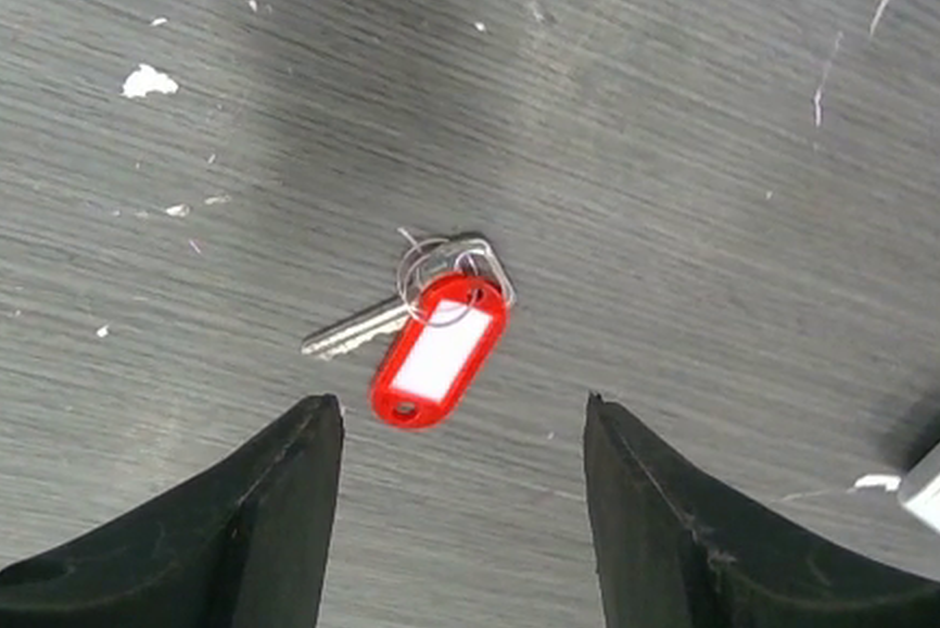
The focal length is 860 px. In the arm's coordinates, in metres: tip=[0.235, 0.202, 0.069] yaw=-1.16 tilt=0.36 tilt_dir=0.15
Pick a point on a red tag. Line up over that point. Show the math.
Red tag: pixel (428, 368)
Spot straight below the gripper: (439, 266)
Gap right in the picture ≈ -0.003 m
Gap up in the picture ≈ -0.027 m
Picture right, in the arm's axes = (cos(yaw), sin(yaw)) = (cos(-1.16), sin(-1.16)) = (0.399, -0.917)
Picture up, in the arm's axes = (-sin(yaw), cos(yaw)) = (0.917, 0.399)
Move = gap right * picture right + gap up * picture up = -0.003 * (0.399, -0.917) + (-0.027) * (0.917, 0.399) = (-0.026, -0.008) m
New position = tip + move = (0.235, 0.202) + (-0.026, -0.008) = (0.209, 0.194) m
Distance to move = sqrt((-0.026)^2 + (-0.008)^2) = 0.027 m
Lined up before moving (within 0.02 m)? 0.027 >= 0.02, so no
